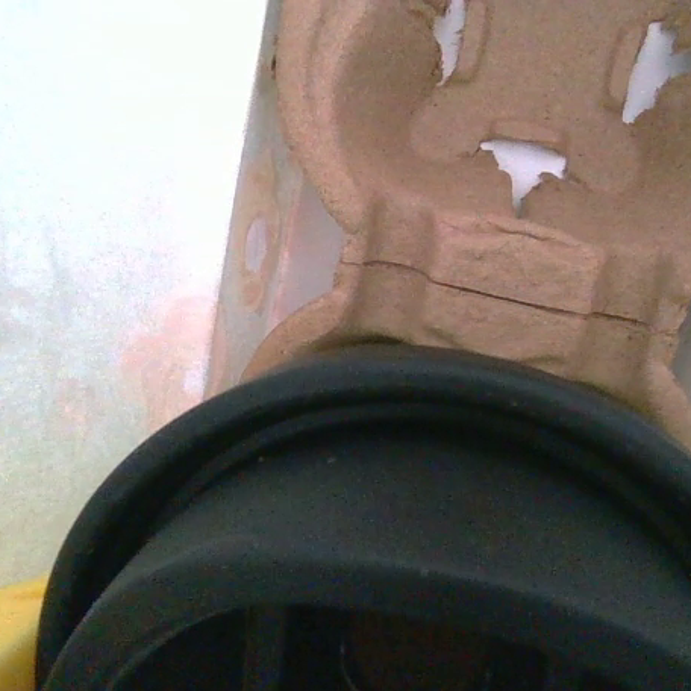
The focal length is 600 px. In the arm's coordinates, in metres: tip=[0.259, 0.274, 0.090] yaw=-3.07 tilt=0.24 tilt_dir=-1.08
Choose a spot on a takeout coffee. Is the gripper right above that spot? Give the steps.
Takeout coffee: at (423, 517)
Spot straight below the gripper: (429, 422)
Gap right in the image ≈ 0.005 m
Gap up in the image ≈ 0.029 m (as if seen from straight overhead; perspective puts the point's pixel below the landing spot)
Image right, in the arm's axes = (cos(yaw), sin(yaw)) = (cos(-3.07), sin(-3.07)) = (-0.997, -0.072)
Image up, in the arm's axes = (-sin(yaw), cos(yaw)) = (0.072, -0.997)
Move = gap right * image right + gap up * image up = 0.005 * (-0.997, -0.072) + 0.029 * (0.072, -0.997) = (-0.003, -0.029) m
Goal = tip + move = (0.259, 0.274) + (-0.003, -0.029) = (0.256, 0.245) m
Distance to move = sqrt((-0.003)^2 + (-0.029)^2) = 0.029 m
Lined up (within 0.02 m)? 0.029 >= 0.02, so no
